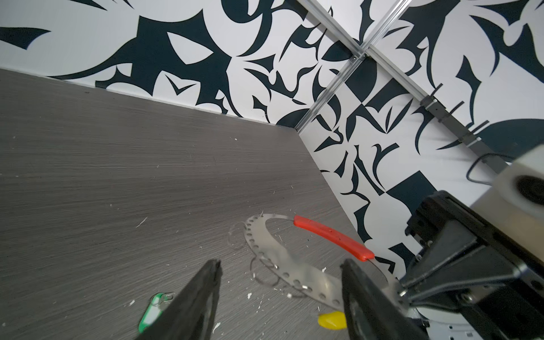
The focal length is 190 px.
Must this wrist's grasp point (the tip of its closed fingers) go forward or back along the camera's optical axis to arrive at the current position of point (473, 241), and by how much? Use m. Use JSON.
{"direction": "forward", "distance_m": 0.051}

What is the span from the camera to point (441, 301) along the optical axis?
15.3 centimetres

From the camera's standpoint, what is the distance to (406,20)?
27.35 inches

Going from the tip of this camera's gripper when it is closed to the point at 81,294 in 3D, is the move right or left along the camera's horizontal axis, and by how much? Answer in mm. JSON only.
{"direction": "left", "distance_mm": 265}

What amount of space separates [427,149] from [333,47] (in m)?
0.482

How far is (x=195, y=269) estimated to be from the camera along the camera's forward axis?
13.76 inches

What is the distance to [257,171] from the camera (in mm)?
613

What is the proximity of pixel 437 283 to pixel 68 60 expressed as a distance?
70.6cm

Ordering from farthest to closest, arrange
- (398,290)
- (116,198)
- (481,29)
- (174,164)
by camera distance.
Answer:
(481,29) > (174,164) > (116,198) > (398,290)

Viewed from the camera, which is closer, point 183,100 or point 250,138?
point 183,100

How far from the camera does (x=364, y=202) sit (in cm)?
79.1

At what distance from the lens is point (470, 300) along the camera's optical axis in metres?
0.149

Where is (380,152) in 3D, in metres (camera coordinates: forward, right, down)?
(0.752, 0.400, -0.037)

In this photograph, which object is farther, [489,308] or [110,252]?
[110,252]

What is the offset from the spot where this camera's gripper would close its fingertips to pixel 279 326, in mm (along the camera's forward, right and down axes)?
(281, 2, 253)

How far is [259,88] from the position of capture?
2.361ft

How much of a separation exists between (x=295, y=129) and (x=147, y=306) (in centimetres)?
86.4

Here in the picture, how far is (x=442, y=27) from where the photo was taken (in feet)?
2.043

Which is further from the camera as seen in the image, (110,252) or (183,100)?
(183,100)

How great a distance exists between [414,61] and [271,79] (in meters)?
0.513

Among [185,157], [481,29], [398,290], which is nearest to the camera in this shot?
[398,290]

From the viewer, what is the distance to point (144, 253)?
1.049 feet

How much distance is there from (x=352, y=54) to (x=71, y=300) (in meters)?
1.001

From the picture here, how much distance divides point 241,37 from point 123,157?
1.391 feet

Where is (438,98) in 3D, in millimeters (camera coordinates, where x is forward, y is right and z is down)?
(626, 526, -197)

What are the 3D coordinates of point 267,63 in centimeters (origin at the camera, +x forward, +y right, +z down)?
(65.6, -4.2, -31.9)

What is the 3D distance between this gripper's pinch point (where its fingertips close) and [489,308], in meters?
0.185
